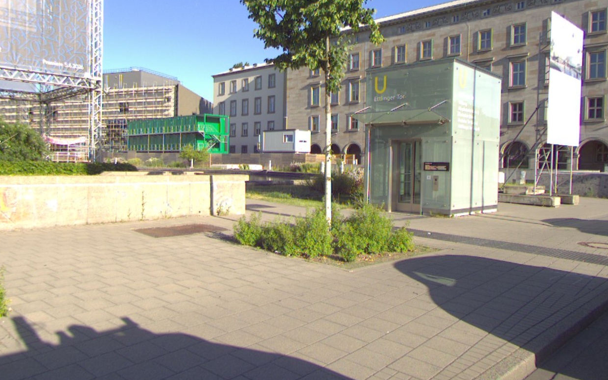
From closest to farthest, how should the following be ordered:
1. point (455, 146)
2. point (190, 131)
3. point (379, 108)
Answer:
1. point (455, 146)
2. point (379, 108)
3. point (190, 131)

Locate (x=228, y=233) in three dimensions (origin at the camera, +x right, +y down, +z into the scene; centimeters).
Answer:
(-138, 76, 876)

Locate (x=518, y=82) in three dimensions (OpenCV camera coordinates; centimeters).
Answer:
(2547, -1256, 6168)

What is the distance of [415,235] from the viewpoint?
384 inches

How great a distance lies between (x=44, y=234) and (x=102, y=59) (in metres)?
9.93

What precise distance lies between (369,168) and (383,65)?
303 centimetres

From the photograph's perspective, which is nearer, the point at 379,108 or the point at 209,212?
the point at 209,212

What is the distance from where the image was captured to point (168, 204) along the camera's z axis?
10415 millimetres

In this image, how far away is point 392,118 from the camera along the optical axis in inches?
585

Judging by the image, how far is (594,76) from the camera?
169 ft

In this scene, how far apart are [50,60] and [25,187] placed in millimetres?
7940

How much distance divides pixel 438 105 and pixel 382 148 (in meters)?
2.09

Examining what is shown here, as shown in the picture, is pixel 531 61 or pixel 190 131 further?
pixel 190 131

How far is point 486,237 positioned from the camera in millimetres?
9860

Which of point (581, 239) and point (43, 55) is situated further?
point (43, 55)

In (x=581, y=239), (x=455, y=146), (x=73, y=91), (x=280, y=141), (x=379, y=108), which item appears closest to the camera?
(x=581, y=239)

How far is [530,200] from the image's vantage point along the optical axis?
19.7 meters

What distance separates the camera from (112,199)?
30.8ft

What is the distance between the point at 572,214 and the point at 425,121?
5.35 metres

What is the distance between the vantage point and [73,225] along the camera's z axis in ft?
27.9

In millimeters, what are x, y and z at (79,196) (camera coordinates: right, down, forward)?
(-4294, 121, 8841)

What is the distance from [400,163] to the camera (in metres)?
15.4

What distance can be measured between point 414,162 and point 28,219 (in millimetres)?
10715
